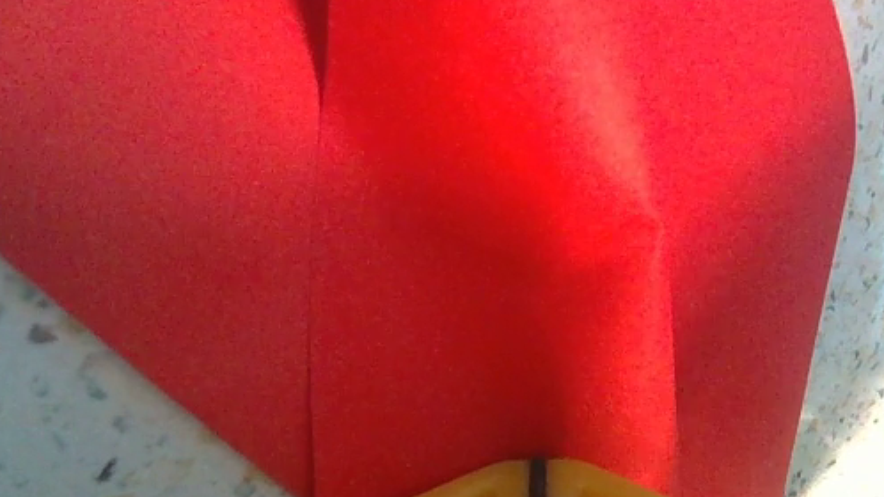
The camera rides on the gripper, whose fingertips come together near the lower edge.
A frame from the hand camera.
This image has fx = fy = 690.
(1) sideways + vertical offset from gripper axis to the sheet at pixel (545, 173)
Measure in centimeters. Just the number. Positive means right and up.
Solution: 0.1, 4.5
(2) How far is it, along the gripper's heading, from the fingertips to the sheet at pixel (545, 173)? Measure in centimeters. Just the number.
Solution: 0.5
